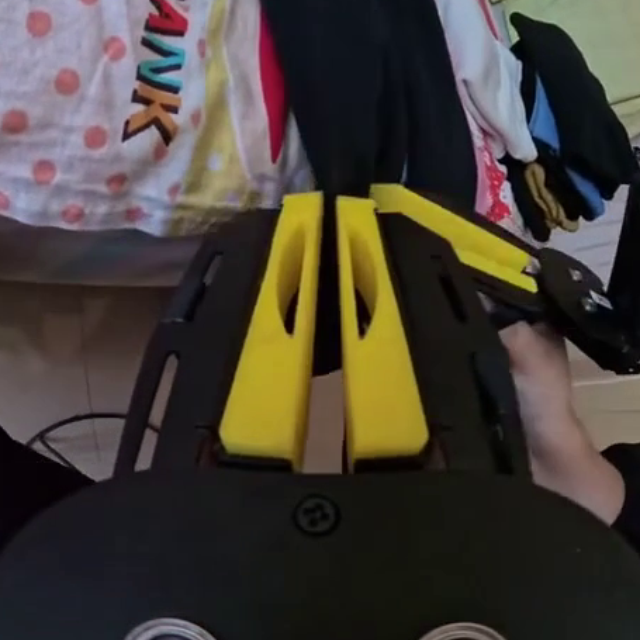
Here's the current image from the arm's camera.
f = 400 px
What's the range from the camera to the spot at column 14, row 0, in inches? Its depth is about 2.7 inches.
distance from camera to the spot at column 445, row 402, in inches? Roughly 2.9 inches from the viewpoint.
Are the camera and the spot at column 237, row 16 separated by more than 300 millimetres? No.
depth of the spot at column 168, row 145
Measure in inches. It's 5.4 inches away.
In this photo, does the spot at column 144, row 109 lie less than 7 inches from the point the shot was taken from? Yes.
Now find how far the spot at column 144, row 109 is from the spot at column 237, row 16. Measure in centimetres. Roughly 6.9 centimetres in a straight line.
